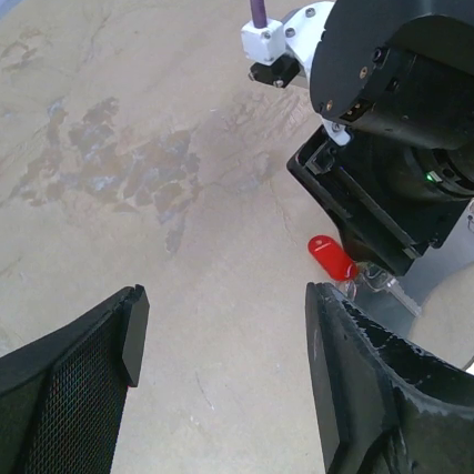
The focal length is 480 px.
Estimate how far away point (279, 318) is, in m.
0.37
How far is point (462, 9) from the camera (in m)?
0.14
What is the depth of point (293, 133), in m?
0.42
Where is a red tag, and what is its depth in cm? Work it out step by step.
Location: (326, 251)
Opposite edges: (314, 237), (351, 279)
Apparent span = √((351 - 314)² + (279 - 237)²) = 56 px
Physical span ≈ 4.3 cm
Depth = focal length × physical span / apparent span = 480 × 4.3 / 56 = 36.9 cm
